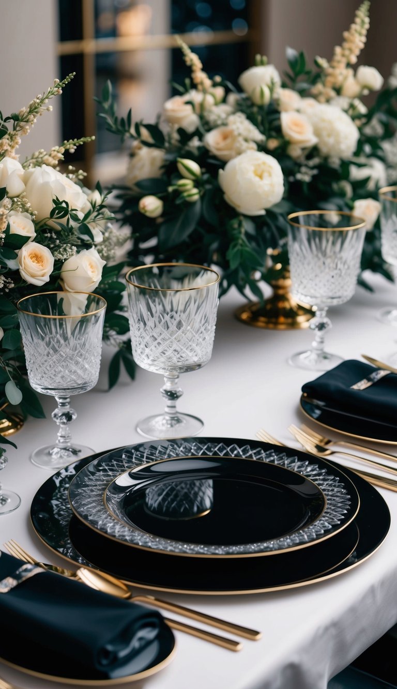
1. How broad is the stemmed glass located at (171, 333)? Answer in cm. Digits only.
8.7
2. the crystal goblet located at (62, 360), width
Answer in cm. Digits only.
7.2
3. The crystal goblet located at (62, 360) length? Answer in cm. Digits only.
17.4
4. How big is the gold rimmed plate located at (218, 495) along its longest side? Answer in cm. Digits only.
26.5
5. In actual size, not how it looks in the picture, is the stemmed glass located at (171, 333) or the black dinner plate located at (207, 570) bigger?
black dinner plate
